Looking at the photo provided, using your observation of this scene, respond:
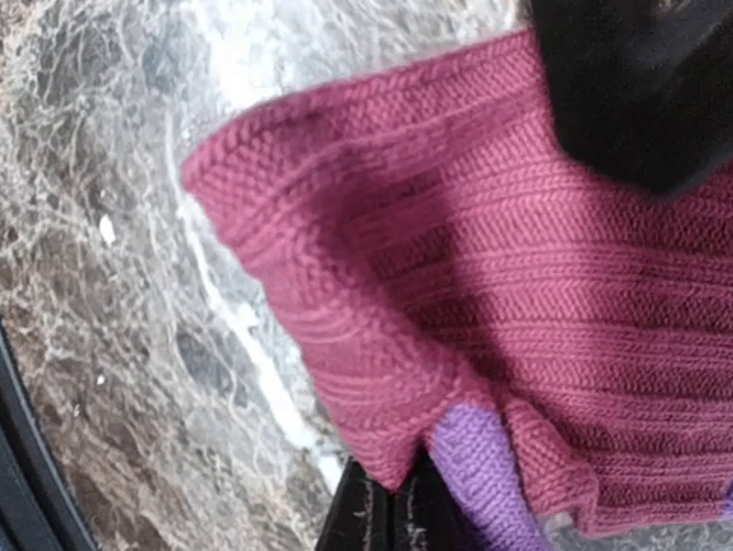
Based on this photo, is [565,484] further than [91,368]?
No

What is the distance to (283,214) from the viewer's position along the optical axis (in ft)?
0.208

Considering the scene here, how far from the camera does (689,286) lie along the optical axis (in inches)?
2.74

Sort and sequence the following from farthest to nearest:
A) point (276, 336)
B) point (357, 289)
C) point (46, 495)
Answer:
1. point (46, 495)
2. point (276, 336)
3. point (357, 289)

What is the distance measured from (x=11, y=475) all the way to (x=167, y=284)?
9.1cm

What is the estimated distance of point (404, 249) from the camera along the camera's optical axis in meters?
0.075

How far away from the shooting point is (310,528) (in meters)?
0.103

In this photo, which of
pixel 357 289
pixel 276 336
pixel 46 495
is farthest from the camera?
pixel 46 495

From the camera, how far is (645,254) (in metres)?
0.069

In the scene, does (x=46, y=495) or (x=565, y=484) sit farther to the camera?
(x=46, y=495)

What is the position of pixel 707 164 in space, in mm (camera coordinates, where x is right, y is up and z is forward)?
(35, 12, 45)

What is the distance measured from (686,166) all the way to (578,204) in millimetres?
22

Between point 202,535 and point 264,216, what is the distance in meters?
0.088

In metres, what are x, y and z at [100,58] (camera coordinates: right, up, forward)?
(-0.050, 0.041, 0.084)

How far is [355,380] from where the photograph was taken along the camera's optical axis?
6.5cm

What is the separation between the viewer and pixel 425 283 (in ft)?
0.248

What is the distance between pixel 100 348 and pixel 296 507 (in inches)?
2.12

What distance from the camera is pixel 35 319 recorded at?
0.335ft

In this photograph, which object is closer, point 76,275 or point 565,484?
point 565,484

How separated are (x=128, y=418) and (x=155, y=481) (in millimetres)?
17

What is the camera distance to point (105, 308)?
98mm

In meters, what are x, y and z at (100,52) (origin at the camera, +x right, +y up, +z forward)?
(-0.050, 0.042, 0.084)

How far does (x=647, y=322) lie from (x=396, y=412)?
41mm
